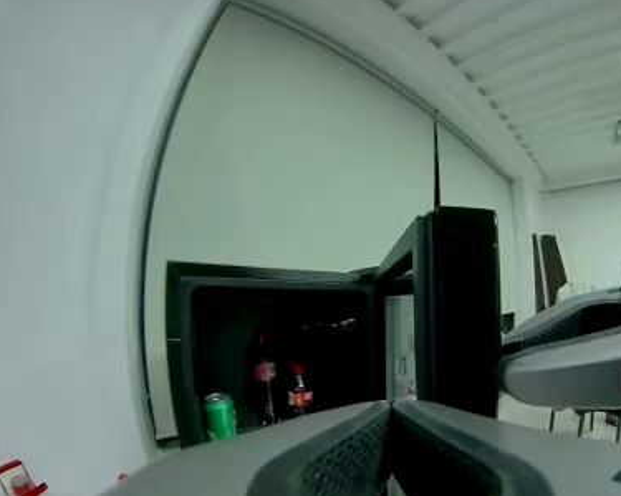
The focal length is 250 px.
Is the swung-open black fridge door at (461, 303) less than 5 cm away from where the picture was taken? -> no
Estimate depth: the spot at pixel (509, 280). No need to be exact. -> 225 cm
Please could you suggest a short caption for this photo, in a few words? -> Open black mini fridge with drinks inside
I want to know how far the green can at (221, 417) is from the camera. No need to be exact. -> 44 cm
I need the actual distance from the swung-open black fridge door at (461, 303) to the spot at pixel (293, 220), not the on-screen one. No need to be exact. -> 112 cm
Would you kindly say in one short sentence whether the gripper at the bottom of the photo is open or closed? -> The gripper looks closed, with its fingertips meeting.
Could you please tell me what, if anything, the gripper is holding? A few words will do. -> Nothing that can be seen
